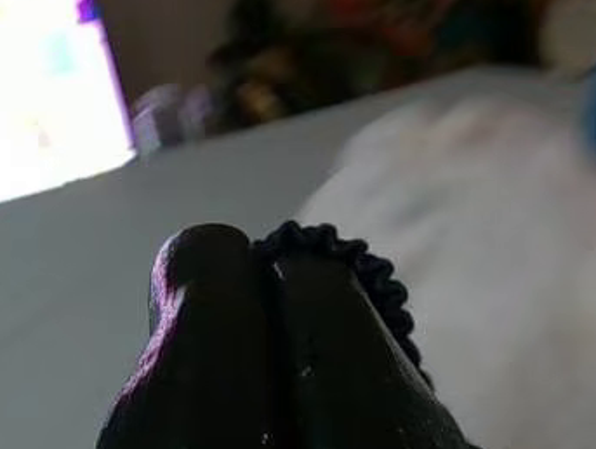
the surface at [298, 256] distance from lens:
3.7 inches
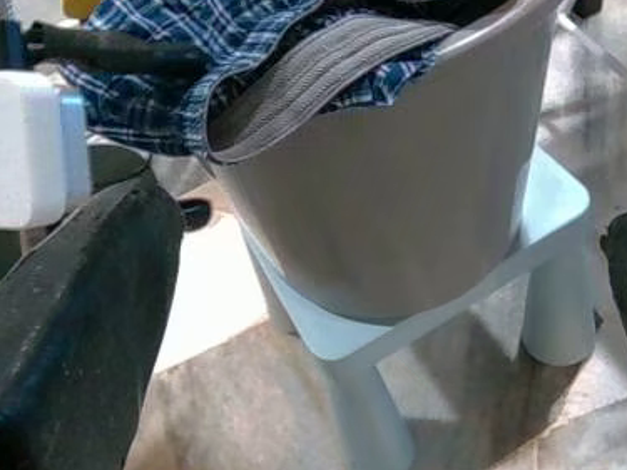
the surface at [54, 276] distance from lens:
2.9 inches
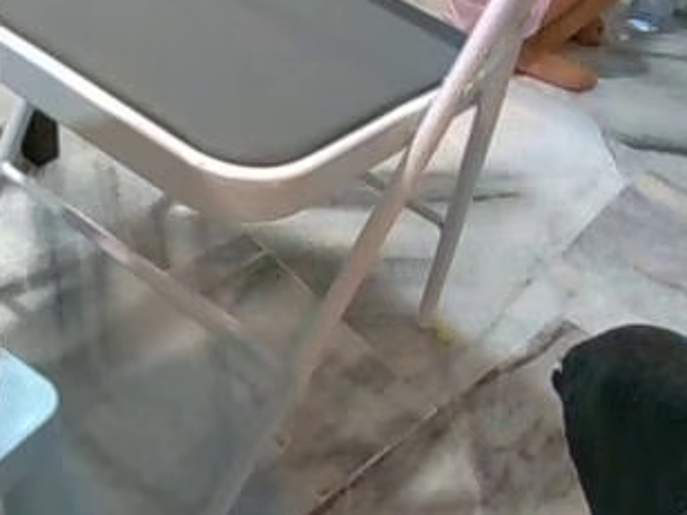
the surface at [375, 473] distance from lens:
38.3 inches
